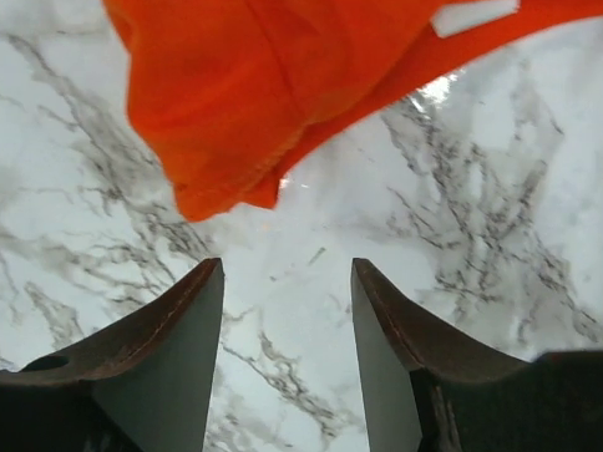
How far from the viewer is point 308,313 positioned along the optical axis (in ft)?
0.834

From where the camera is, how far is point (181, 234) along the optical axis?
22.8 centimetres

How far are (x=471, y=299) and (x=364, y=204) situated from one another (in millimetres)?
80

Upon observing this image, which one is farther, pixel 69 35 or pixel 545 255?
pixel 545 255

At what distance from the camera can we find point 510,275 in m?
0.236

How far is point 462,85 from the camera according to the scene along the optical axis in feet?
0.602

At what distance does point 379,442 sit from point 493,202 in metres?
0.141

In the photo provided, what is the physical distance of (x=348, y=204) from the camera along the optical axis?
0.216 m

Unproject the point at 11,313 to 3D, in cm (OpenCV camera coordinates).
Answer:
(-15.4, 4.6, 26.1)

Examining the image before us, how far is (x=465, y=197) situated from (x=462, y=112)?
0.131 feet

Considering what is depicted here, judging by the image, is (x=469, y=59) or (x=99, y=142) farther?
(x=99, y=142)

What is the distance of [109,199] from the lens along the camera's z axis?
0.715 ft

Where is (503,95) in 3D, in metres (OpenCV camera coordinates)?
(0.078, -0.051, 0.185)

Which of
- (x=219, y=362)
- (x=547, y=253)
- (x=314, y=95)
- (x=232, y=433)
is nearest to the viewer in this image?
(x=314, y=95)

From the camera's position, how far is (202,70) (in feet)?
0.496

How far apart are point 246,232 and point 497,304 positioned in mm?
132

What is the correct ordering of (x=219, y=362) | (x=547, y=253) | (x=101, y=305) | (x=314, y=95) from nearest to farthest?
(x=314, y=95) < (x=547, y=253) < (x=101, y=305) < (x=219, y=362)

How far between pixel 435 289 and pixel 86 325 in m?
0.184

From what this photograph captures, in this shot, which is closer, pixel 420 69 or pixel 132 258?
pixel 420 69

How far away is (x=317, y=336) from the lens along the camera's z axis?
264 mm

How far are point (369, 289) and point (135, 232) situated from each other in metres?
0.145

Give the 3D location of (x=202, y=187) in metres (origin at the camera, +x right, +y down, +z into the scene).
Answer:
(-0.036, -0.014, 0.176)

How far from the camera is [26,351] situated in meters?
0.278
